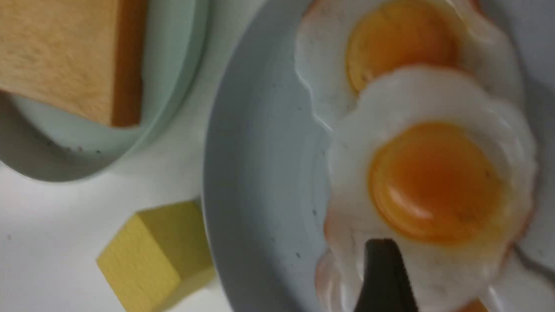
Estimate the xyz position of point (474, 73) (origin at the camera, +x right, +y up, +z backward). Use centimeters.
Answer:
(6.7, 2.8, -15.0)

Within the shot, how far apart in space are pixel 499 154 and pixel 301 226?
0.273 ft

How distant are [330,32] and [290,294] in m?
0.110

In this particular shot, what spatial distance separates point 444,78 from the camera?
0.483ft

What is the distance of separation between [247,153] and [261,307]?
66 mm

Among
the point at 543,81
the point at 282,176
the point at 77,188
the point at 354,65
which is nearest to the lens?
the point at 543,81

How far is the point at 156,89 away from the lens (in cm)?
22.4

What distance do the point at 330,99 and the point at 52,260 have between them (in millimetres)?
200

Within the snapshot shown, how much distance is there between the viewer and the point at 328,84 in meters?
0.174

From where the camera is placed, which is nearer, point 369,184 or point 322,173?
point 369,184

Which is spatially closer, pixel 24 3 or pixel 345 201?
pixel 345 201

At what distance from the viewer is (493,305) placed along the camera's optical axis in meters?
0.149

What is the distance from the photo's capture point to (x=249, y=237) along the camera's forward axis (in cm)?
19.8

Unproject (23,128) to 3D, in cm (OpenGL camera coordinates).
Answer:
(-14.7, 1.6, -27.1)

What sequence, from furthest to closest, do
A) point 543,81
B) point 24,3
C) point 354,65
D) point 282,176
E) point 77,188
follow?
point 77,188 → point 24,3 → point 282,176 → point 354,65 → point 543,81

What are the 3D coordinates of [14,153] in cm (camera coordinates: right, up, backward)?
(-14.6, 0.1, -25.9)

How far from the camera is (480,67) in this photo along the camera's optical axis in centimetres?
15.0

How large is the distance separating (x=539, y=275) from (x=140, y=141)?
0.555 feet

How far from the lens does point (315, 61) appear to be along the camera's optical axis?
175 mm

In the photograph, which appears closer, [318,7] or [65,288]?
[318,7]

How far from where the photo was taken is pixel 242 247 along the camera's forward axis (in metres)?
0.196

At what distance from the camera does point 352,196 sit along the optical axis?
0.161 metres
